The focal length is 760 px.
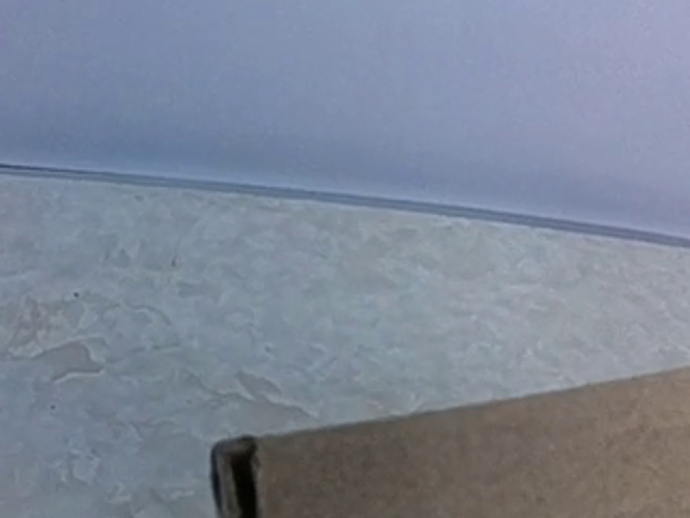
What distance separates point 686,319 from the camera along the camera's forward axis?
577mm

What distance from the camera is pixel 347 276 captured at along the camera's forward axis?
1.748 feet

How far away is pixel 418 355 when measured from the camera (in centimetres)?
48.4

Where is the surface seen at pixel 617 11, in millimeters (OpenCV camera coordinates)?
(220, -198, 563)

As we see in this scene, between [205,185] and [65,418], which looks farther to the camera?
[205,185]

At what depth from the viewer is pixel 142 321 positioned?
45.8cm

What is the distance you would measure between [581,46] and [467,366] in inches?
11.13

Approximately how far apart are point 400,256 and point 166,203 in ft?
0.591

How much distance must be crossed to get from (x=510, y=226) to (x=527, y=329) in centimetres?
13.0

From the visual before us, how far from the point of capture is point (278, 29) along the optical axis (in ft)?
1.814

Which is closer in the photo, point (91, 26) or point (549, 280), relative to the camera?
point (91, 26)

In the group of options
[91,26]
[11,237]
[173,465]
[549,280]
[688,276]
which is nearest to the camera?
[173,465]

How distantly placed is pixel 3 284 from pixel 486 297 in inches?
13.25

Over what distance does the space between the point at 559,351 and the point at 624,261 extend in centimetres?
15.9

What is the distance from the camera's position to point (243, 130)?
0.604 metres

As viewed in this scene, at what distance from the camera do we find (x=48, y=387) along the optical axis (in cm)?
40.2

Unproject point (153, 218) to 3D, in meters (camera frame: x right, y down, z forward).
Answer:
(-0.140, -0.031, 0.546)

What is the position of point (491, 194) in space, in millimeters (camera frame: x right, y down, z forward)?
(129, -57, 664)

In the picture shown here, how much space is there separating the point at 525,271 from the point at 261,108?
24.4cm

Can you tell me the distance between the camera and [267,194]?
607mm

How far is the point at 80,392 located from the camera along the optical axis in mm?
405

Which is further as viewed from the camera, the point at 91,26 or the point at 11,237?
the point at 91,26

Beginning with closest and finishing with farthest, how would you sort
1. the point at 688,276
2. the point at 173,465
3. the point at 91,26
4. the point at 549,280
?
1. the point at 173,465
2. the point at 91,26
3. the point at 549,280
4. the point at 688,276
